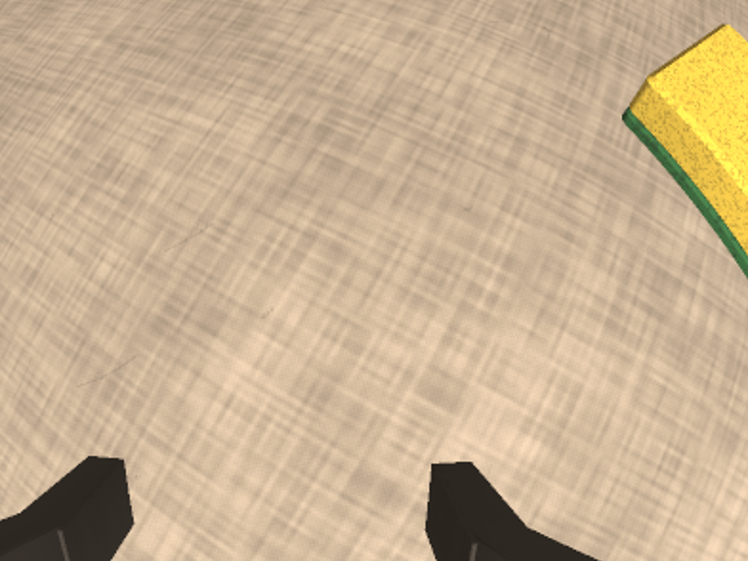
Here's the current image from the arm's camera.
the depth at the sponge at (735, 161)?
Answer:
10.2 centimeters
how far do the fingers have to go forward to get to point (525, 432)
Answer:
1.5 centimeters
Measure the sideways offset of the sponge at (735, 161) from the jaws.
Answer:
right by 13.8 centimeters
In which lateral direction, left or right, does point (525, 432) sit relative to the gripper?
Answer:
right
